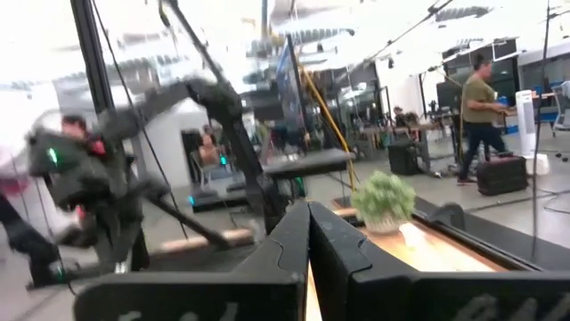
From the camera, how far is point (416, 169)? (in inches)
194.6

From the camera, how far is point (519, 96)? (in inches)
153.0

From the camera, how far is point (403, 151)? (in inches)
194.6

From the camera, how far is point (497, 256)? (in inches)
19.7

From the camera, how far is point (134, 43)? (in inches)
170.6

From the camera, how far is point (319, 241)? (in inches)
3.4

